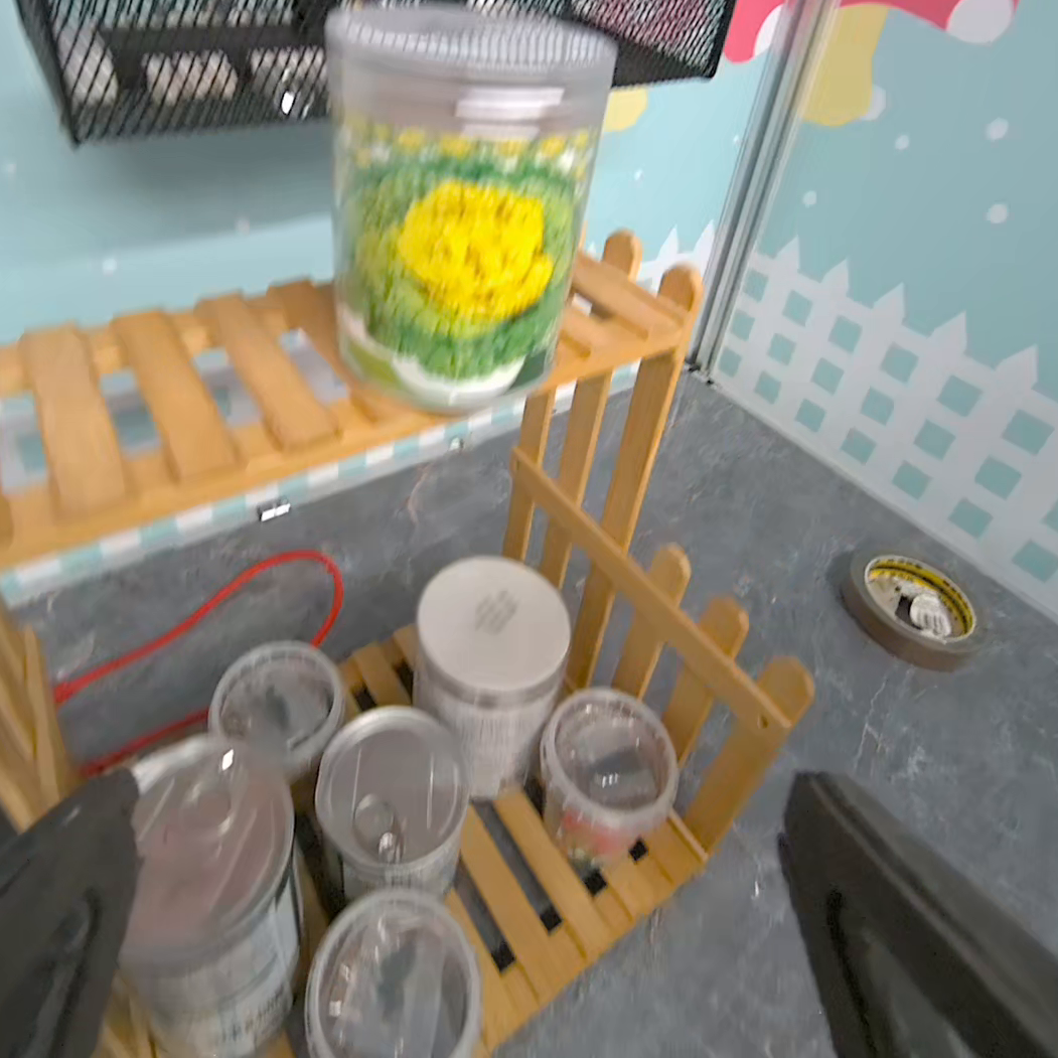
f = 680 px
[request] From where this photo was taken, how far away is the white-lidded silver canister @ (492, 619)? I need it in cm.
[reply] 36.1cm.
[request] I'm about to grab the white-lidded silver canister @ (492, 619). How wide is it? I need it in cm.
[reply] 7.4cm.
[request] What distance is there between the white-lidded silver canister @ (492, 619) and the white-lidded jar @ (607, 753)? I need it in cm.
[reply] 8.7cm.
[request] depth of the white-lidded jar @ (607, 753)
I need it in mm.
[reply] 351mm.
